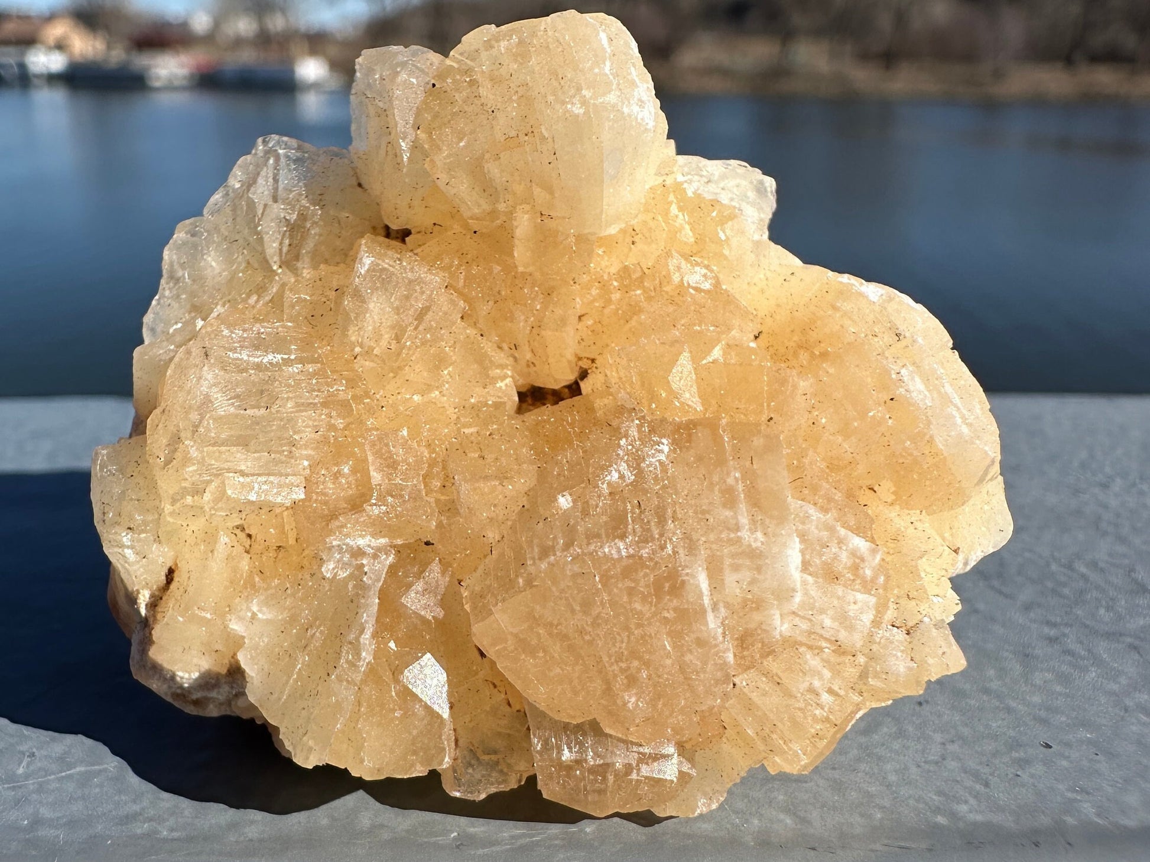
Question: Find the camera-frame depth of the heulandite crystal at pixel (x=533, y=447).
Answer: 0.090m

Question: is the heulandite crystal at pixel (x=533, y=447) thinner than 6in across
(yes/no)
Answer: yes

